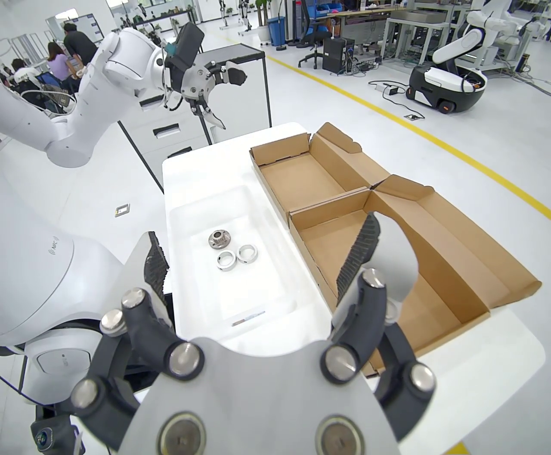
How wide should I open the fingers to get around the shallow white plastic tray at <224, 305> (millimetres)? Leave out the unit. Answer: 274
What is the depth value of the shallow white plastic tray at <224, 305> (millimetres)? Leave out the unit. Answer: 421
